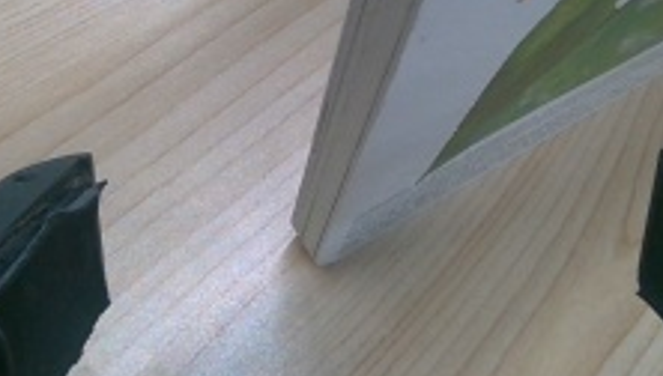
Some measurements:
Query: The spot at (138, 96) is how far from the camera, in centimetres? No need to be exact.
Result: 17
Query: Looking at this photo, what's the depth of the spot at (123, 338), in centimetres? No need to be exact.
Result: 14
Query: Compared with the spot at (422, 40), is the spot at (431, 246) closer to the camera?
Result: No
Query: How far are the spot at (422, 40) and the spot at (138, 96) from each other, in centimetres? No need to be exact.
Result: 10
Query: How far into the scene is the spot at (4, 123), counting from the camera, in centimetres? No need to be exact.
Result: 16
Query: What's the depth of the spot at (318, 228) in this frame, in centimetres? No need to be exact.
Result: 14
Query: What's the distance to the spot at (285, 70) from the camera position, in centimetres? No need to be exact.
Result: 18
